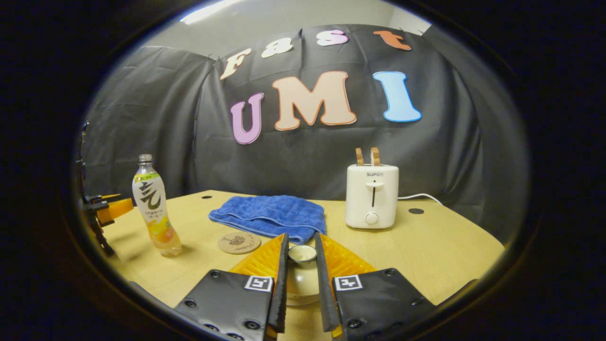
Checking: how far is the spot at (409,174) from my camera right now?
55.1 cm
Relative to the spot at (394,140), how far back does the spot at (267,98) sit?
15.7 cm
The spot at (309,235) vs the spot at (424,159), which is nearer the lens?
the spot at (309,235)
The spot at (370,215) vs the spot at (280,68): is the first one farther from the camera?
nope
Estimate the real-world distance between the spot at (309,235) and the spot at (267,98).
79.2 cm
